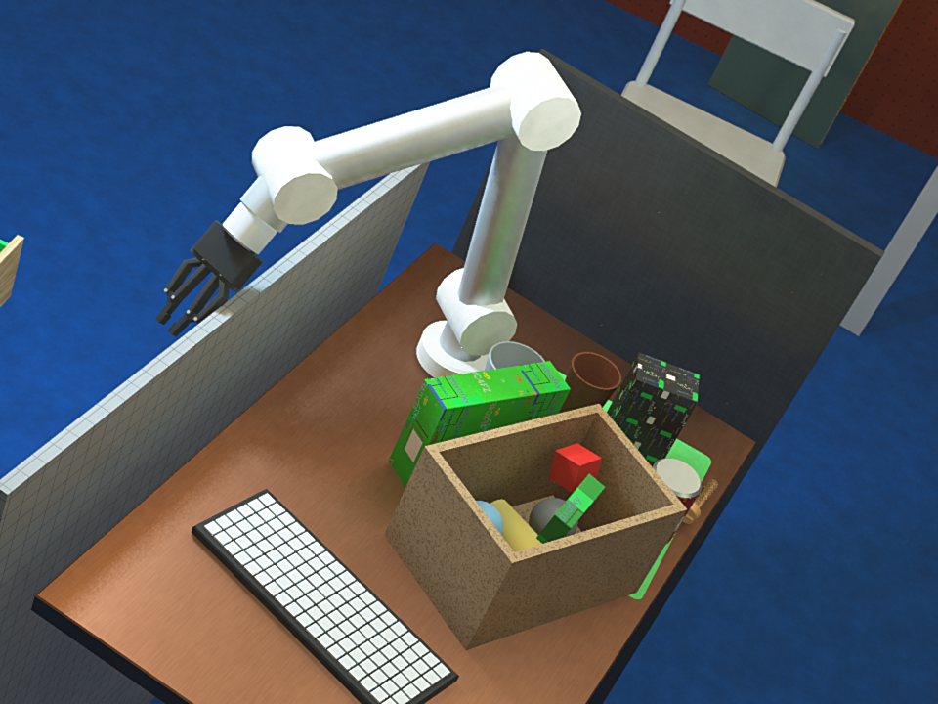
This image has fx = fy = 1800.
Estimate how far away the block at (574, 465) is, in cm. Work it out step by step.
Real size ≈ 5.9 cm
Opposite edges: (562, 486), (585, 448)
Size in pixels = √((585 − 562)² + (486 − 448)²) = 44 px
Distance from the camera = focal length × real size ÷ size in pixels = 1800 × 5.9 ÷ 44 = 241.4 cm
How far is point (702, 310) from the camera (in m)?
2.911
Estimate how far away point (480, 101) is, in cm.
233.4
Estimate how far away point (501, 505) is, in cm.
239.0
